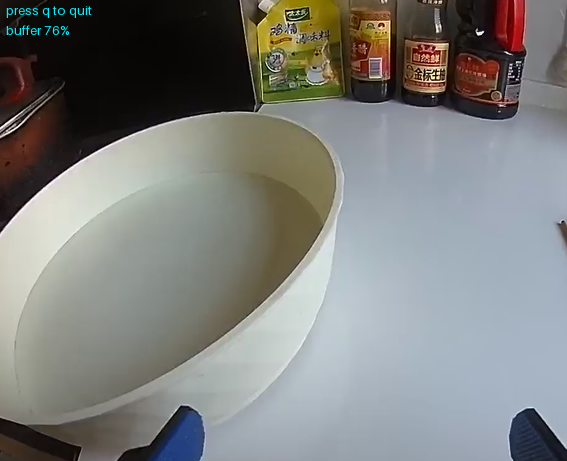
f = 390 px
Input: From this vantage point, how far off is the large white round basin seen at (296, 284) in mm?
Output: I'd say 159 millimetres.
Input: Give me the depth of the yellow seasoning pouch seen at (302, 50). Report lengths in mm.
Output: The depth is 536 millimetres.
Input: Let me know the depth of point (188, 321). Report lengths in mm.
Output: Roughly 225 millimetres from the viewpoint.
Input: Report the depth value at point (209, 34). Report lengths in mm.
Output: Its depth is about 495 millimetres.
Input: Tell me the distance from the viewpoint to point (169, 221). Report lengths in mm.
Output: Roughly 315 millimetres.
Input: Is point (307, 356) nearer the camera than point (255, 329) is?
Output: no
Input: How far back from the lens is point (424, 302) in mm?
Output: 237 millimetres or so.
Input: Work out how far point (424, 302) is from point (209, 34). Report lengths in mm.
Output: Looks like 468 millimetres.
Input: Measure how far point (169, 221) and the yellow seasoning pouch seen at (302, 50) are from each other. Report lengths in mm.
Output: Close to 363 millimetres.
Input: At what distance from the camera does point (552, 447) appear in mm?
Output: About 64 millimetres.
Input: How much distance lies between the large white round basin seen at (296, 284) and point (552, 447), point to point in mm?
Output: It comes to 115 millimetres.
